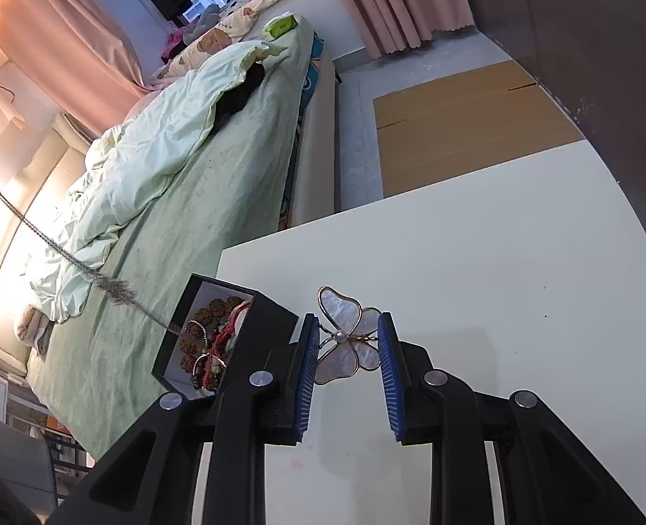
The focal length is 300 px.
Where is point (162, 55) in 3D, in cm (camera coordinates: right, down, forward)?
(-134.0, -162.3, 173.7)

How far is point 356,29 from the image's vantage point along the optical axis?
1.170m

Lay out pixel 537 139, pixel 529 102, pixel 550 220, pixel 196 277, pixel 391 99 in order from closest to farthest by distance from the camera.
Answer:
pixel 550 220 → pixel 196 277 → pixel 537 139 → pixel 529 102 → pixel 391 99

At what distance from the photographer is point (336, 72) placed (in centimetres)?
141.7

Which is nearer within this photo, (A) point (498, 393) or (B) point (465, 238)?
(A) point (498, 393)

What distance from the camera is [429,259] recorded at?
0.236m

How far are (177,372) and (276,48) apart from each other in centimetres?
81.1

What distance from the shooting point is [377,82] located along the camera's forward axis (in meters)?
1.262

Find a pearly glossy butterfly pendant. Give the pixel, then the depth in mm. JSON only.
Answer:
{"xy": [348, 335], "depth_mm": 133}

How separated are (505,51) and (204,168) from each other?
1.342 meters

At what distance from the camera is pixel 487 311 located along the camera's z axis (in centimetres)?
19.1

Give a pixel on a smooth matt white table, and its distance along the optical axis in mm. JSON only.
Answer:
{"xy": [517, 266], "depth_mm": 192}

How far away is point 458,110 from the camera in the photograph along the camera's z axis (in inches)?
35.81

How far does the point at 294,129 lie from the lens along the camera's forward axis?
705mm

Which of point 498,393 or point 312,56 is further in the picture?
point 312,56

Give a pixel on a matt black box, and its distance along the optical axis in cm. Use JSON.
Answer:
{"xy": [267, 312], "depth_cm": 24.3}

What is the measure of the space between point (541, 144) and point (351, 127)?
763 mm

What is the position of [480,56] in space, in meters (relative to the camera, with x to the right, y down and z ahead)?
(0.711, -0.947, 0.998)

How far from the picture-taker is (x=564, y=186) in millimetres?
190

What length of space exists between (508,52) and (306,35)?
905 millimetres
